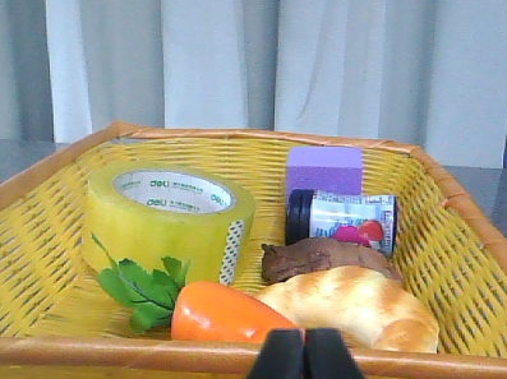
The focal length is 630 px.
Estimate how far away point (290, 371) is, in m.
0.09
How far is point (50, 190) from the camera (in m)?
0.40
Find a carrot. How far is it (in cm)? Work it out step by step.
Location: (230, 312)
Endpoints: (174, 310), (284, 317)
Span in the image = sqrt((284 - 174)**2 + (317 - 310)**2) = 110 px
Real span ~ 5.3 cm
Depth = focal length * real span / span in the image = 630 * 5.3 / 110 = 30.4 cm
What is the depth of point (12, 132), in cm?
73.5
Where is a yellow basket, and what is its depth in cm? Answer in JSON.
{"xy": [24, 349], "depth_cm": 19.5}
